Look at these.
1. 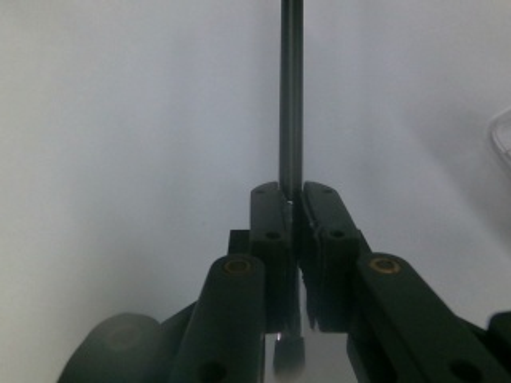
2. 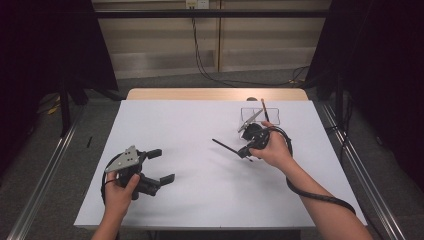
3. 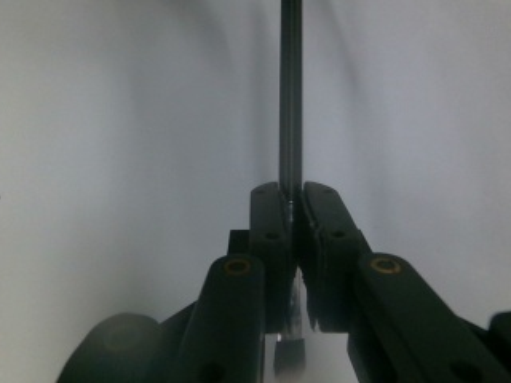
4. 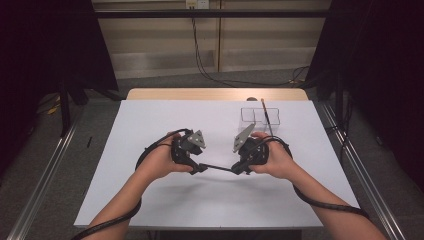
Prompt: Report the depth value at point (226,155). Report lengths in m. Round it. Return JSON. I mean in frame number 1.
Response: {"value_m": 0.15}

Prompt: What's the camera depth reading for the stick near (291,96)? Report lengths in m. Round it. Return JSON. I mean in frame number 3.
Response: {"value_m": 0.09}

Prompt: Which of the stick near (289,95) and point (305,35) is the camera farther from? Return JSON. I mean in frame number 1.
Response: {"value": "point (305,35)"}

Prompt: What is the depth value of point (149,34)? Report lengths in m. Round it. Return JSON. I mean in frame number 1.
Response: {"value_m": 0.16}

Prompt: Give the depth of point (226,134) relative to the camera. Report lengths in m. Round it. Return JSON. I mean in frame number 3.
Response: {"value_m": 0.17}

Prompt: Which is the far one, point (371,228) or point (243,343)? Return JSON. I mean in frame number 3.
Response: {"value": "point (371,228)"}

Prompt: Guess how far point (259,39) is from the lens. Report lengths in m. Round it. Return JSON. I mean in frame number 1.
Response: {"value_m": 0.16}

